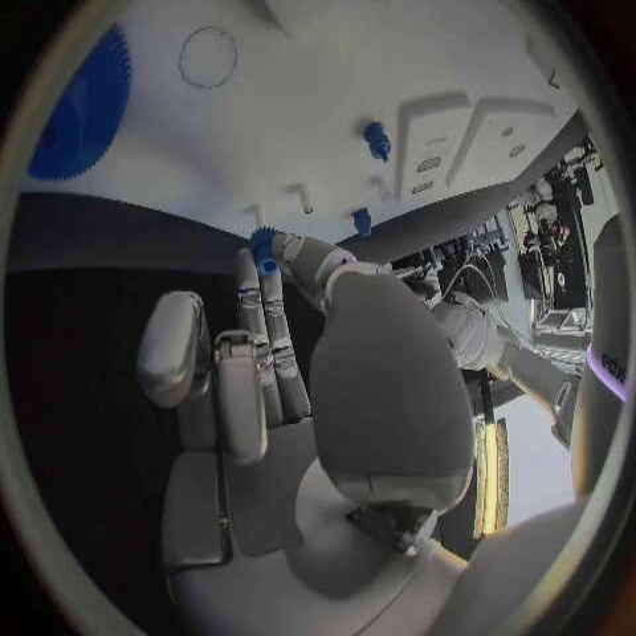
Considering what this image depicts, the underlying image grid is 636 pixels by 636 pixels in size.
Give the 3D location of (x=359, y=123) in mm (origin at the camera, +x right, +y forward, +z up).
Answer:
(29, 85, 97)

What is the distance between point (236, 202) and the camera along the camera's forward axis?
12.2cm

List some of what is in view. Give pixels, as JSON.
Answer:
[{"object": "large blue gear", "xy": [80, 107]}]

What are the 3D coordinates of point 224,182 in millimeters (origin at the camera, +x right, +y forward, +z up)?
(-59, 98, 73)

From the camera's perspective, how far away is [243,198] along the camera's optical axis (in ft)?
0.396

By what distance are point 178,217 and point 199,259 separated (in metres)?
0.078

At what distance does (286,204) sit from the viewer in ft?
0.488

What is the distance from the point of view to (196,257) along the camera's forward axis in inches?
7.14

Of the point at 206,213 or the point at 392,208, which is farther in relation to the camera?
the point at 392,208

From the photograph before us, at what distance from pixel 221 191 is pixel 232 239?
0.081m

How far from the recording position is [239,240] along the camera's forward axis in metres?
0.189

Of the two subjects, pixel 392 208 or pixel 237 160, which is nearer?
pixel 237 160

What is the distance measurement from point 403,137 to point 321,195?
0.268ft

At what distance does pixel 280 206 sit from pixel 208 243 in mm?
87

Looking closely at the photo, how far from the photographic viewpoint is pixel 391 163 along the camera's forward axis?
0.404ft

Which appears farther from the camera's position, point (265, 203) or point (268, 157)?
point (265, 203)

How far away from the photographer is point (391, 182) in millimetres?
149

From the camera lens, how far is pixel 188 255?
16.9cm
